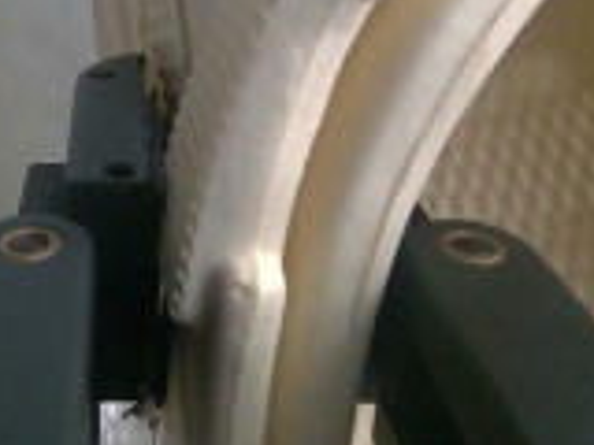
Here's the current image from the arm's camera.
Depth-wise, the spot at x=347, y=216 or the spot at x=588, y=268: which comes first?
the spot at x=347, y=216

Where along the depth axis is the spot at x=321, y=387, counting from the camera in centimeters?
roughly 7.8 centimeters

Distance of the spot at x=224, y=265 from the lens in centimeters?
roughly 7.4 centimeters

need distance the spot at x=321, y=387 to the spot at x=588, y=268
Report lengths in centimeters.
roughly 11.8 centimeters

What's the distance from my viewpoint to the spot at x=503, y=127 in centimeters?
roughly 17.7 centimeters

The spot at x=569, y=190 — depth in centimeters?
roughly 18.0 centimeters

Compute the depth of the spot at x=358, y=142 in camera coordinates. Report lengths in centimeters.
roughly 7.3 centimeters

